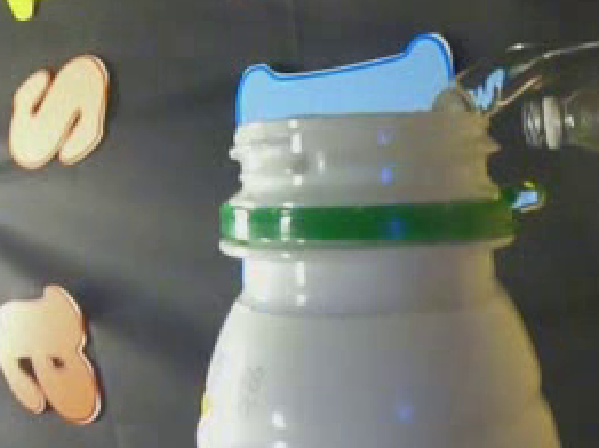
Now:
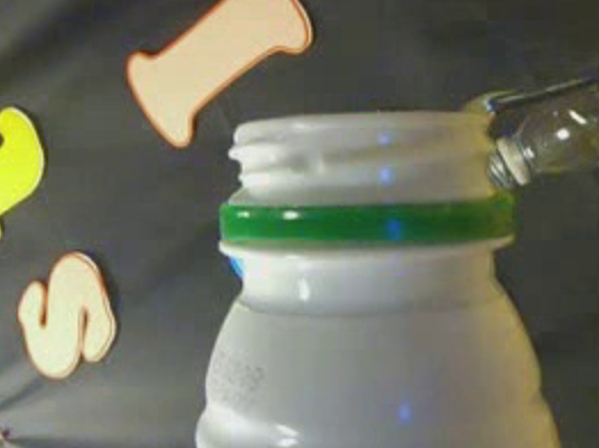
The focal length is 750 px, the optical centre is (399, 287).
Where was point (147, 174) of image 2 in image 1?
[194, 9]
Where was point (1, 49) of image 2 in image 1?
out of view
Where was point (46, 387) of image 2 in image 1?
[12, 173]
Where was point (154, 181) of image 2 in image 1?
[197, 17]
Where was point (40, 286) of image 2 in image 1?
[46, 76]
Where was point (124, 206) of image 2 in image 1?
[159, 30]
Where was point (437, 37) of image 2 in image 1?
out of view
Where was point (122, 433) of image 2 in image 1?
[64, 241]
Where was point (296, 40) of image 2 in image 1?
out of view
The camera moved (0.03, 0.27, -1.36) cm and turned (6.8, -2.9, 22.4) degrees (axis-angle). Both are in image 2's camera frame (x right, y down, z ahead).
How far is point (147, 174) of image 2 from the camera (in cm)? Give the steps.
Match in image 1: (194, 9)
Lens distortion: too large to triangulate
Depth by eye ≈ 95.5 cm
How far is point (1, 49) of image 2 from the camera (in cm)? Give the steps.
Match in image 1: out of view, so can't triangulate
Depth by eye ≈ 97.2 cm
